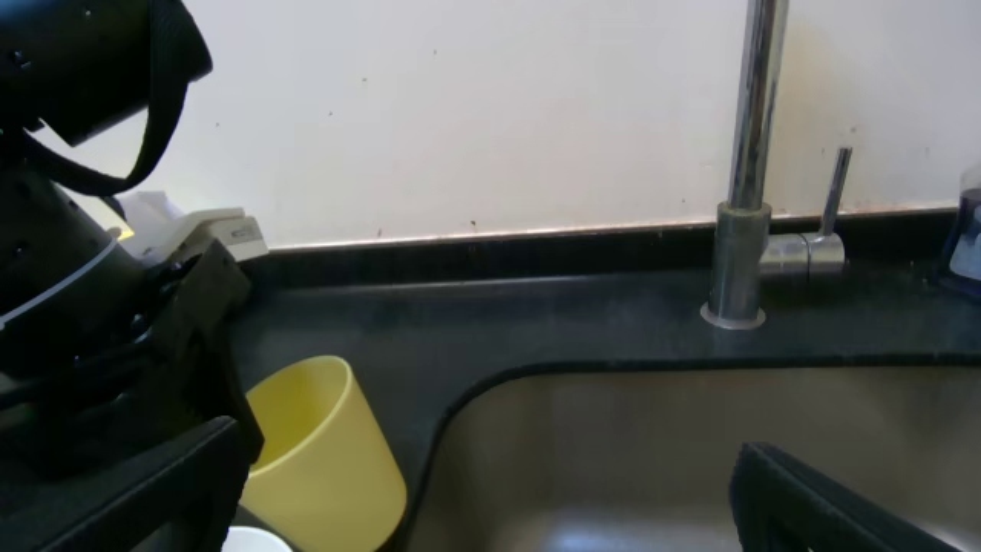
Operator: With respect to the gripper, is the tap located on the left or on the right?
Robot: right
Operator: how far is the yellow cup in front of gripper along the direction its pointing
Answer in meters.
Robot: around 0.072 m
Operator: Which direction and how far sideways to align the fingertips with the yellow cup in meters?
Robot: left 0.071 m
